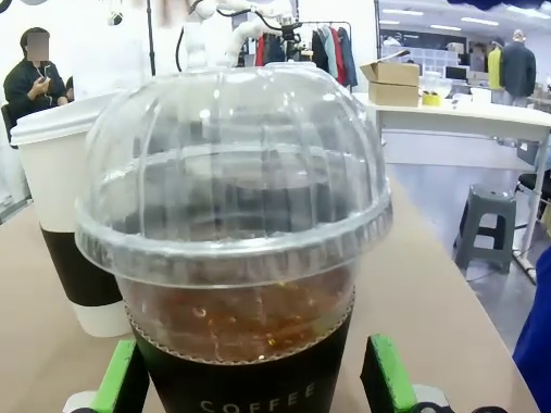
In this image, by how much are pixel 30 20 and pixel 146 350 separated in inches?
140.38

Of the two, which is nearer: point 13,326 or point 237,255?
point 237,255

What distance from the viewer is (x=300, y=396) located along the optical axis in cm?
10.5

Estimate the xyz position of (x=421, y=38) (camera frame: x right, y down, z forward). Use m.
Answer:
(2.034, -2.366, 4.927)

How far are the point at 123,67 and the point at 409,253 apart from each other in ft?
8.104

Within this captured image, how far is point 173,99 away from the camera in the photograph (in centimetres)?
8.4

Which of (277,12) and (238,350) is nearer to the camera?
(238,350)

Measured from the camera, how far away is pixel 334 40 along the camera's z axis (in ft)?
12.239

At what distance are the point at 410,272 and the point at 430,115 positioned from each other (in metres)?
1.377

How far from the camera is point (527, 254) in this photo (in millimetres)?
2014

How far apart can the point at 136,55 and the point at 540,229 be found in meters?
3.025

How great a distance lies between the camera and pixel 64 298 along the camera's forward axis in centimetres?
31.4

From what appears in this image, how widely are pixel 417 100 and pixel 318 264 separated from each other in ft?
5.371

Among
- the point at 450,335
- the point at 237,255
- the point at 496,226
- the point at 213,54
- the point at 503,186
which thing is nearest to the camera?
the point at 237,255

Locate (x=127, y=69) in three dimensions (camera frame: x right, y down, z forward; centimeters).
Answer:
(-95.6, -91.6, 235.9)

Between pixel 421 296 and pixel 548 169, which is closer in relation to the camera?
pixel 421 296

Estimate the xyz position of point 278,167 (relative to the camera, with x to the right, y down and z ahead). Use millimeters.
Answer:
(1, -8, 81)

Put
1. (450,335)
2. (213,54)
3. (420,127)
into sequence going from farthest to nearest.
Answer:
(213,54) → (420,127) → (450,335)

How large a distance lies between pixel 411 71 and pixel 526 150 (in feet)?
11.911

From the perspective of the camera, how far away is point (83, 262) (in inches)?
9.24

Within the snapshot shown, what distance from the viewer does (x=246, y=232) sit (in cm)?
7.9

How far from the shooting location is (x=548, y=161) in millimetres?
2269

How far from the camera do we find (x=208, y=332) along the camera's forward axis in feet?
0.281
